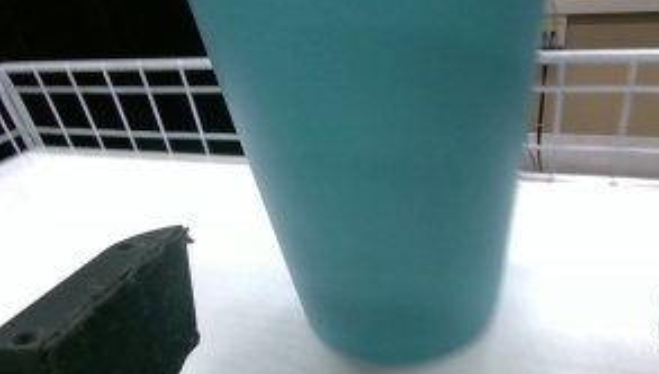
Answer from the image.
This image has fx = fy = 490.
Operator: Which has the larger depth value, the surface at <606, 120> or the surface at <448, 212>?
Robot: the surface at <606, 120>
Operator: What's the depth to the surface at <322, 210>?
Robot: approx. 0.104 meters
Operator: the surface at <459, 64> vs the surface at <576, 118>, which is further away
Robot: the surface at <576, 118>
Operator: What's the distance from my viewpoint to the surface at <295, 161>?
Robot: approx. 0.100 meters
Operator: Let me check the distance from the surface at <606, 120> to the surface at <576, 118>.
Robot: approx. 0.070 meters
